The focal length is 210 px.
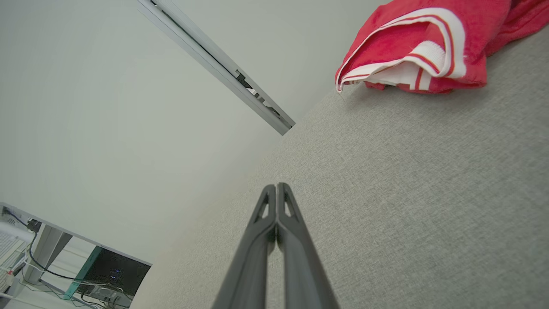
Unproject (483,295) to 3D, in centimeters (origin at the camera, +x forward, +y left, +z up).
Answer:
(10.5, -11.1, -7.5)

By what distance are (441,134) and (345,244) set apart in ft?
0.405

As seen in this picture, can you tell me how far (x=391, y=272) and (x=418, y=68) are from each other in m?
0.176

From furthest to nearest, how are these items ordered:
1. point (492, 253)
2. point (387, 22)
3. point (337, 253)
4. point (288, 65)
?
point (288, 65) → point (387, 22) → point (337, 253) → point (492, 253)

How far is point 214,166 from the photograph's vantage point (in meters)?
0.701

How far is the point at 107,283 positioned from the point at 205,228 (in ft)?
4.458

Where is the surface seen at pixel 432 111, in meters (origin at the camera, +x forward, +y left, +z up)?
(0.193, -0.147, 0.040)

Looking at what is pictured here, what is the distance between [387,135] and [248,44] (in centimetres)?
44.9

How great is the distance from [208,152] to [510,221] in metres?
0.659

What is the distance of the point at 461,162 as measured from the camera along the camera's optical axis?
14.9cm

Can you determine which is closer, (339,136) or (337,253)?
(337,253)

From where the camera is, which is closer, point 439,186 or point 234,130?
point 439,186

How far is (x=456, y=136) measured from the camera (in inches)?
6.39

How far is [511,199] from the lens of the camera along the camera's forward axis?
11.7 cm

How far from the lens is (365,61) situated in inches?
9.63

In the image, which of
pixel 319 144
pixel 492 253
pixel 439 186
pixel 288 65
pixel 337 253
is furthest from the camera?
pixel 288 65

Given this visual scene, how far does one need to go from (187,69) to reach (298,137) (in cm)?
37.9

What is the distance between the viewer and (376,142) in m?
0.221

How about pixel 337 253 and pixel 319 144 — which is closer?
pixel 337 253

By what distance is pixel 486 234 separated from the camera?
118 mm

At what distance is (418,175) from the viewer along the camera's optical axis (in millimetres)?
168

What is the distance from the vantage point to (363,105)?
0.914 ft

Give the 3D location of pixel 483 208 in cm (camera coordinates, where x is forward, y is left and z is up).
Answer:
(12.5, -12.9, -3.4)
